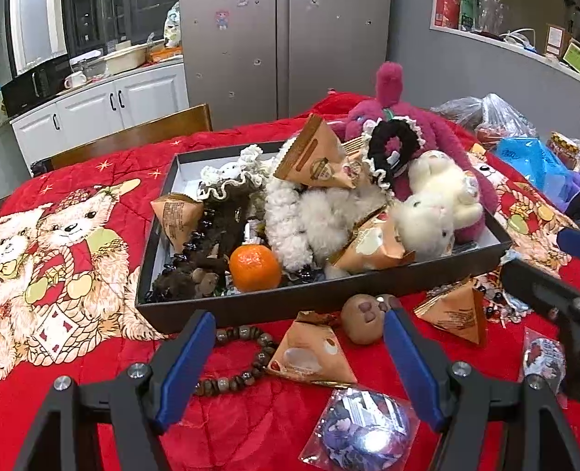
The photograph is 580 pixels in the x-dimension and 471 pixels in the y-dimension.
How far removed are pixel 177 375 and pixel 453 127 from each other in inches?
23.28

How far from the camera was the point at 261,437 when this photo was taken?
137 mm

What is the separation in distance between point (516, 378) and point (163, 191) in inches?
14.01

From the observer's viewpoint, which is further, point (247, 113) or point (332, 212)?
point (247, 113)

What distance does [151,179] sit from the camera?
0.346 metres

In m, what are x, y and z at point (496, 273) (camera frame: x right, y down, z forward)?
(0.201, 0.037, 0.221)

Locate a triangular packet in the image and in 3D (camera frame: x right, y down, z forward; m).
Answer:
(310,351), at (0.011, 0.064, 0.148)

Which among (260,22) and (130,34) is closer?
(260,22)

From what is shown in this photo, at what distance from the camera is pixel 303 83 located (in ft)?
3.647

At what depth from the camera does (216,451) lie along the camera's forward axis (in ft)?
0.422

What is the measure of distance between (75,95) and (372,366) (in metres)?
1.891

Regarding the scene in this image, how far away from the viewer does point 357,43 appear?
1013mm

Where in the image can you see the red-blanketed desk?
(26, 418)

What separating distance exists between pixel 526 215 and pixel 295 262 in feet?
1.059

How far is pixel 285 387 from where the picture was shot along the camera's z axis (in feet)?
0.531

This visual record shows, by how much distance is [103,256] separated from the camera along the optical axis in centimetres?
24.4

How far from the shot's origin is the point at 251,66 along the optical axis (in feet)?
3.364

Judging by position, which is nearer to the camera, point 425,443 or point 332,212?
point 425,443

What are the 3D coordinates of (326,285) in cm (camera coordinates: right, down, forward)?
(2.3, 3.2, 17.7)
